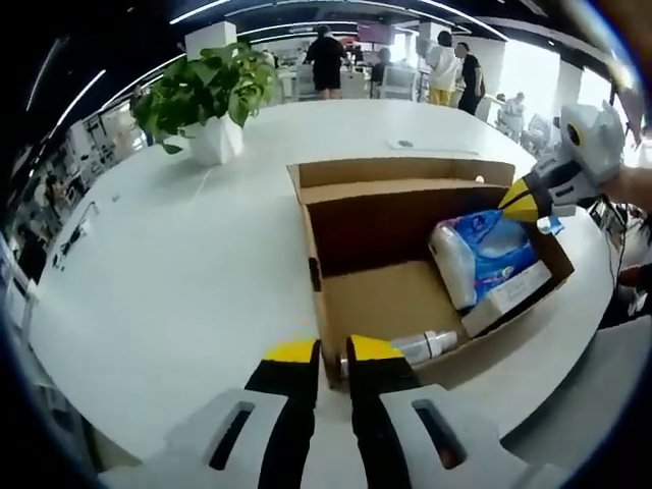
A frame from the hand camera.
Of pixel [174, 128] and the blue-and-white soft tissue pack @ [479, 255], which one is farther from the camera?
=> Pixel [174, 128].
Between pixel [495, 147] and the long white carton @ [509, 299], how far is it? Write numbers in words.
=> Seventy-one centimetres.
What's the range from the camera to the small bottle @ [418, 348]? Write numbers in words.
=> Sixteen centimetres.
